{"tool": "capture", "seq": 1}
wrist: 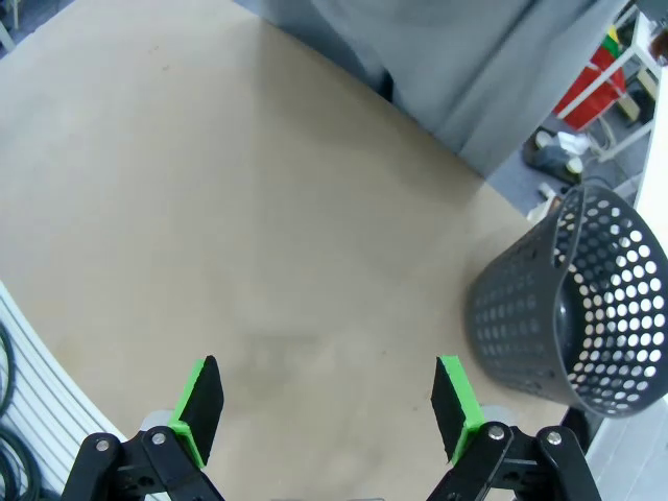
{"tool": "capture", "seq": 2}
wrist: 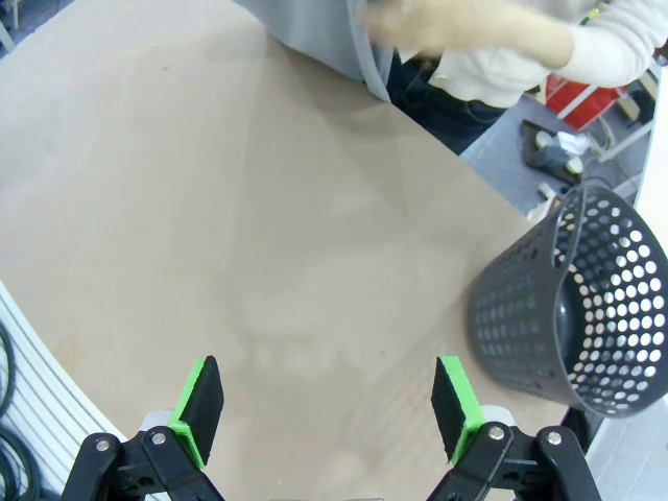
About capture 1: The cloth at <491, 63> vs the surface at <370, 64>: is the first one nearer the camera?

yes

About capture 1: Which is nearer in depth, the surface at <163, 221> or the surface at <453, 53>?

the surface at <453, 53>

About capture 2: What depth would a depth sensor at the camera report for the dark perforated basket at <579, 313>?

48.6 cm

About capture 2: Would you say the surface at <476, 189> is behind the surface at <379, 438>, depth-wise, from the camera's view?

yes

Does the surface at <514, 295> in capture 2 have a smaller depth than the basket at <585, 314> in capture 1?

yes

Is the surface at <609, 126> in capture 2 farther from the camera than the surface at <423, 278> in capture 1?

yes

